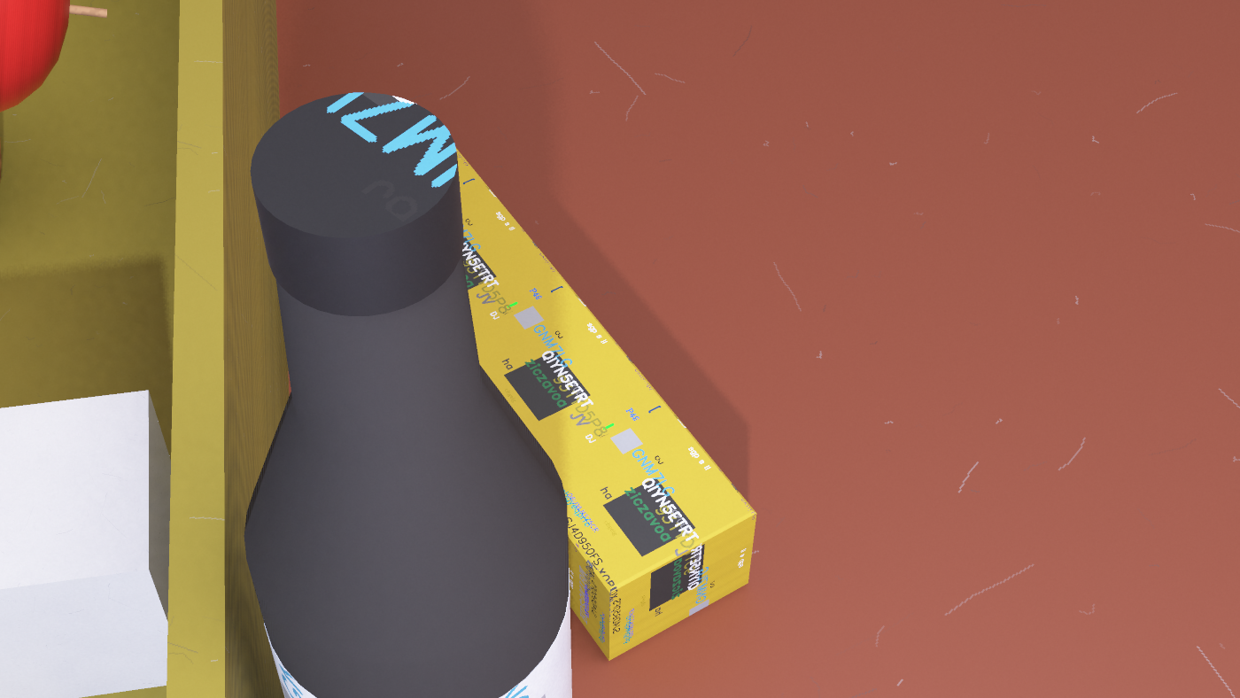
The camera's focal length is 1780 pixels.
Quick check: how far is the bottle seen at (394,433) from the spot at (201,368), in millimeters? 106
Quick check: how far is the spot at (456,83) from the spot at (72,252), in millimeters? 141
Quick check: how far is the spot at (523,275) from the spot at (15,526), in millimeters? 156
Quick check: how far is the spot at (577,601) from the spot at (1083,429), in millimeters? 160
